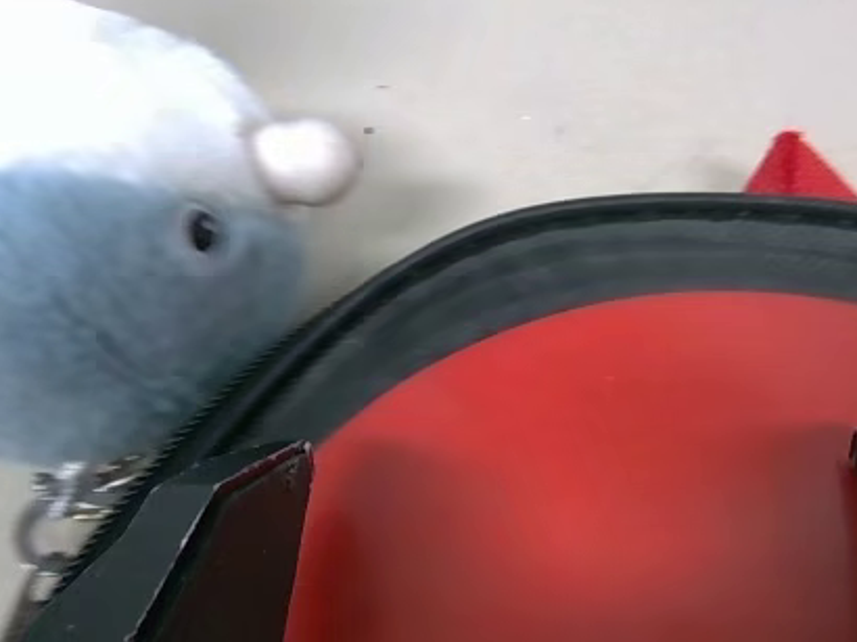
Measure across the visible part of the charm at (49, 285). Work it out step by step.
Real size ≈ 6.5 cm
Edge pixels: (5, 459), (119, 15)
Size in the image = √((119 - 5)² + (459 - 15)²) = 458 px
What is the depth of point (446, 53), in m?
0.189
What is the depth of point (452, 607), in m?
0.099
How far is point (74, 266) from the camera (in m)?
0.106
